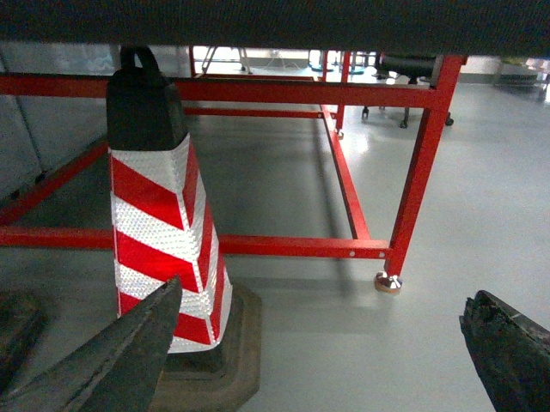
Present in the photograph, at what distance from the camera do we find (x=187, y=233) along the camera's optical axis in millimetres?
573

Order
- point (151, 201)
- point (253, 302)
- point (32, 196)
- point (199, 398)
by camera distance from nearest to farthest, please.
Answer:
1. point (151, 201)
2. point (199, 398)
3. point (253, 302)
4. point (32, 196)

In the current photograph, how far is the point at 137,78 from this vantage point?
1.608 feet

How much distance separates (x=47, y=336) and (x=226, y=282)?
45.2 centimetres

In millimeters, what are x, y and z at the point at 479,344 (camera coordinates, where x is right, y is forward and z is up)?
(53, 92, -35)

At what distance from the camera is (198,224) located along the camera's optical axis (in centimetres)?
61.9

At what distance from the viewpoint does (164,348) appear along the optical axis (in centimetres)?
9.3

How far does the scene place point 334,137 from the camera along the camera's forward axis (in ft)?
5.396

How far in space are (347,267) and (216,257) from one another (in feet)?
1.605

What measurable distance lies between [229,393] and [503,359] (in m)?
0.706

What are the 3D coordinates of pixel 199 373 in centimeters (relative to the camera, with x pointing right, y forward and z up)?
(-16.7, 70.3, -33.1)

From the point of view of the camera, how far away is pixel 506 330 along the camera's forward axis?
3.22 inches

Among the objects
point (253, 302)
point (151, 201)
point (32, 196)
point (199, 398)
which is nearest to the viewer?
point (151, 201)

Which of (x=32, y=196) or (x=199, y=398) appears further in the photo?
(x=32, y=196)

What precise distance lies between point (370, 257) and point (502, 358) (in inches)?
34.43

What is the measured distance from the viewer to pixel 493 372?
8.6cm

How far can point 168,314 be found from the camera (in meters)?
0.097

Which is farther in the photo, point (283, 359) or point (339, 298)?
point (339, 298)

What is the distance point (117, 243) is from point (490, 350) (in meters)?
0.592

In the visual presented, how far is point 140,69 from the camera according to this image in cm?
49.5

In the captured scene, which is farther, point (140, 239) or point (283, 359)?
point (283, 359)

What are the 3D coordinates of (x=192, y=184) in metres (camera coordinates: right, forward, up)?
(-0.154, 0.601, 0.049)

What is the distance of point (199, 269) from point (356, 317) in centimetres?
48.6
